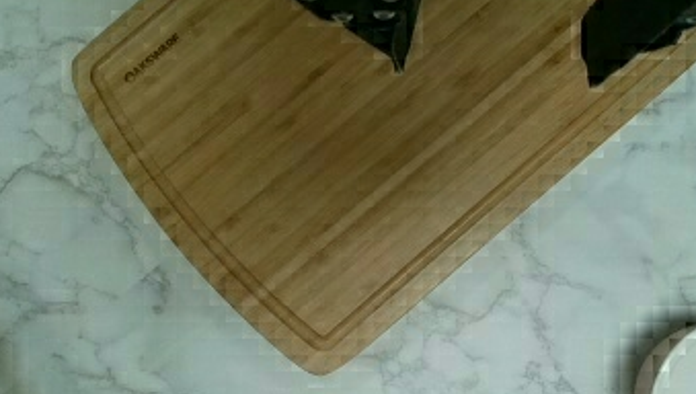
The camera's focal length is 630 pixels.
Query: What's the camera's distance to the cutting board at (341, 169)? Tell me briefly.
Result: It's about 44.3 cm away.
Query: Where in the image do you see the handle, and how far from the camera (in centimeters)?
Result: I don't see a handle.
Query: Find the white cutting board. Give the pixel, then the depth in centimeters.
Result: I can't find the white cutting board in this picture.
